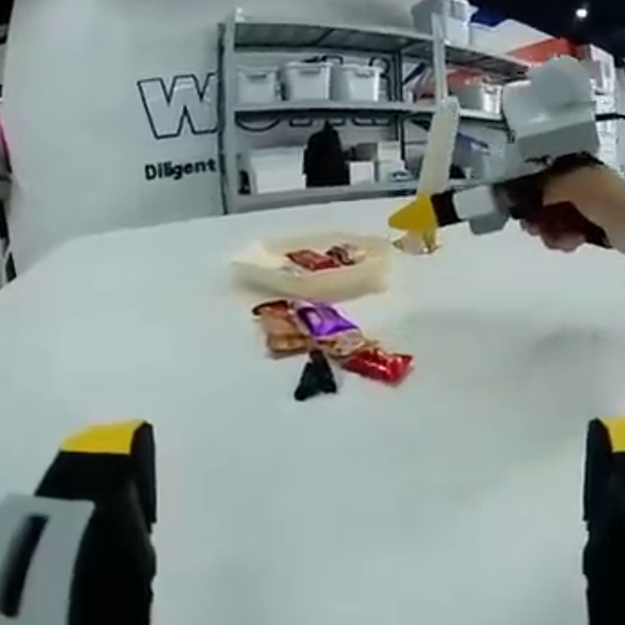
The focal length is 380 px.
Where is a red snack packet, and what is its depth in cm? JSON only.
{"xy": [388, 367], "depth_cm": 25.5}
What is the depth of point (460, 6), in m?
2.519
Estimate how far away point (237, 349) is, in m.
0.296
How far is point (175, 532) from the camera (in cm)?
12.1
